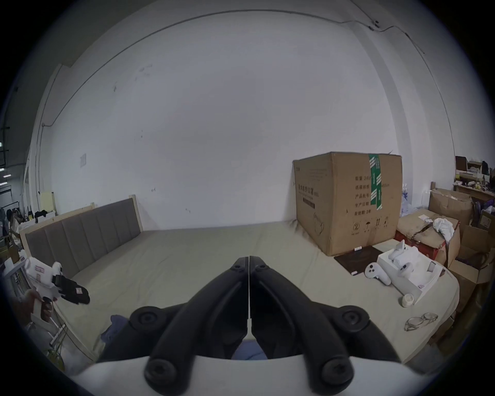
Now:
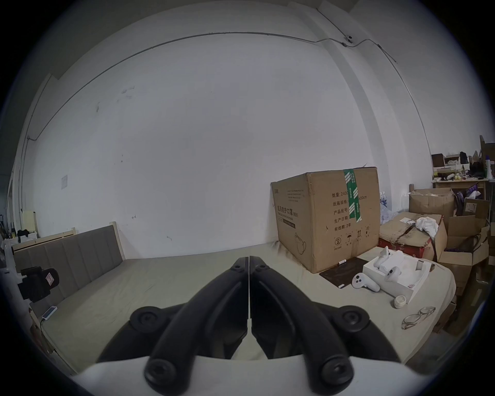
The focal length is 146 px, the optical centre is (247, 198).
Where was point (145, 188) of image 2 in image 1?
[165, 162]
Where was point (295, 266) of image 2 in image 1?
[311, 247]
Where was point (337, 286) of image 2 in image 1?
[350, 272]
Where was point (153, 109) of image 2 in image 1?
[173, 84]
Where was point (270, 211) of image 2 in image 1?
[290, 189]
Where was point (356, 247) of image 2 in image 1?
[374, 235]
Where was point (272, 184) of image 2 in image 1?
[294, 162]
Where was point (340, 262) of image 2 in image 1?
[356, 249]
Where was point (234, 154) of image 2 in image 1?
[257, 129]
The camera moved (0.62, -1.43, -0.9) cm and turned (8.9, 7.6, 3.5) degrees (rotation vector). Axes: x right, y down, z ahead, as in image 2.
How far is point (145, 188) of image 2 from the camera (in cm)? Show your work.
Match in image 1: (165, 162)
Lens distortion: too large to triangulate
Depth by eye ~ 108.3 cm
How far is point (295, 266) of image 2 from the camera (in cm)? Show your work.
Match in image 1: (311, 247)
Lens distortion: too large to triangulate
Depth by eye ~ 73.2 cm
